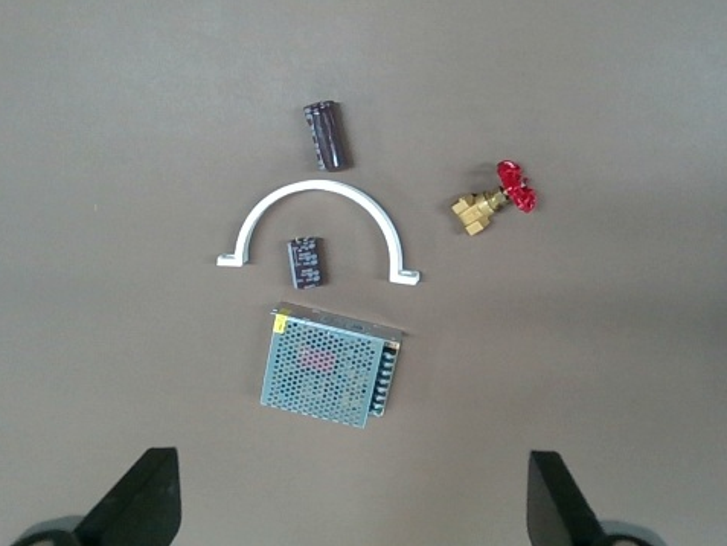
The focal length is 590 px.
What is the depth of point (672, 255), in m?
0.571
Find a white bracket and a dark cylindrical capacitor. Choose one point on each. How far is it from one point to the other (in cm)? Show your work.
White bracket: at (235, 260), depth ≈ 57.9 cm
Dark cylindrical capacitor: at (322, 115), depth ≈ 54.4 cm
Offset in the image plane ≈ 16.0 cm
Depth offset = 57.9 - 54.4 = 3.5 cm
Distance = √(offset in the image plane² + depth offset²) = √(16.0² + 3.5²) = 16.4 cm
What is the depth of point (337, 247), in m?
0.594
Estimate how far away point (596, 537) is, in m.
0.114
